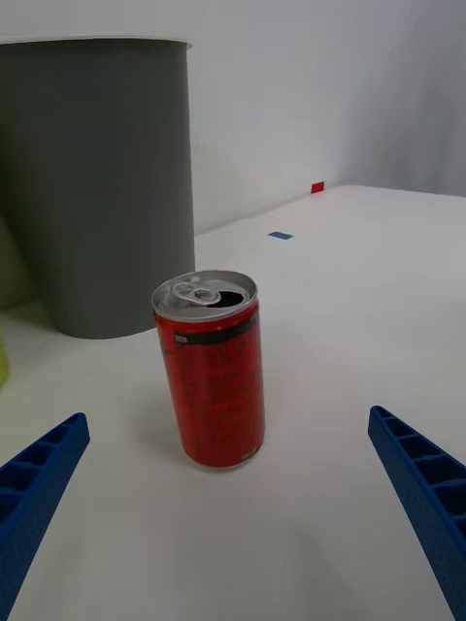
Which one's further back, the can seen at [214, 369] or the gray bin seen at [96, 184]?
The gray bin.
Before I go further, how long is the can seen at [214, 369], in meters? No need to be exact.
0.11 m.
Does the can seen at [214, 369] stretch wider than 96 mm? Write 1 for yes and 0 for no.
0
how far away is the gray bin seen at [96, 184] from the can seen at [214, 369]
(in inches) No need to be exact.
7 in.
